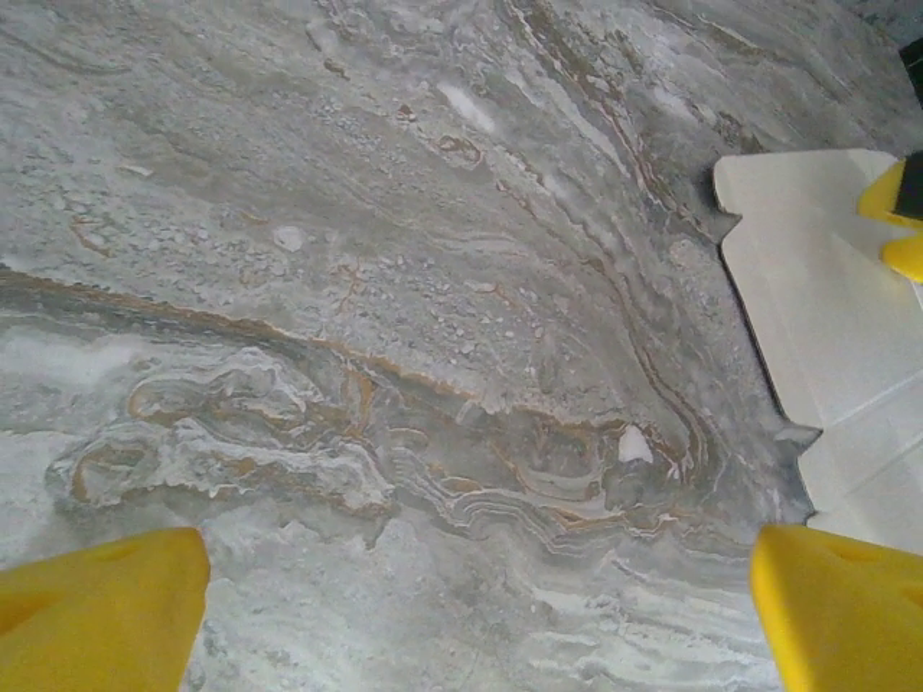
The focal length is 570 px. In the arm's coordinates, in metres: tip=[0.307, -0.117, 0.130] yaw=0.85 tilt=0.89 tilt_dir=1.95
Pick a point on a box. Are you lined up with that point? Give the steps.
Box: at (829, 317)
Where the gripper would land, going straight down: (310, 545)
Offset right in the picture ~ 0.333 m
Offset up in the picture ~ 0.142 m
Picture right, in the arm's axes = (cos(yaw), sin(yaw)) = (cos(0.85), sin(0.85)) = (0.660, 0.751)
Picture up, in the arm's axes = (-sin(yaw), cos(yaw)) = (-0.751, 0.660)
Move = offset right * picture right + offset up * picture up = 0.333 * (0.660, 0.751) + 0.142 * (-0.751, 0.660) = (0.113, 0.344) m
New position = tip + move = (0.307, -0.117) + (0.113, 0.344) = (0.420, 0.227) m
Length of the move = sqrt(0.113**2 + 0.344**2) = 0.362 m
Lined up (within 0.02 m)? 0.362 >= 0.02, so no
